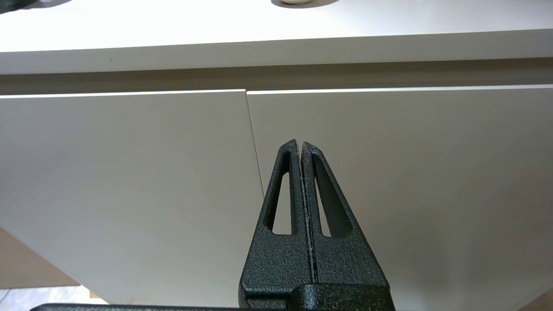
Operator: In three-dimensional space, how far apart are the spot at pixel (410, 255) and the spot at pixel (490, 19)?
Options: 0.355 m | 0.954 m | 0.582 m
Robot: 0.355 m
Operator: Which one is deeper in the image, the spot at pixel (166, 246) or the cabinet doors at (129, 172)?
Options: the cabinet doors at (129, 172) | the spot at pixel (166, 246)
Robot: the spot at pixel (166, 246)
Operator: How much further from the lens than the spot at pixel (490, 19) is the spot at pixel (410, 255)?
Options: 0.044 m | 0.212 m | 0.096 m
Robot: 0.212 m
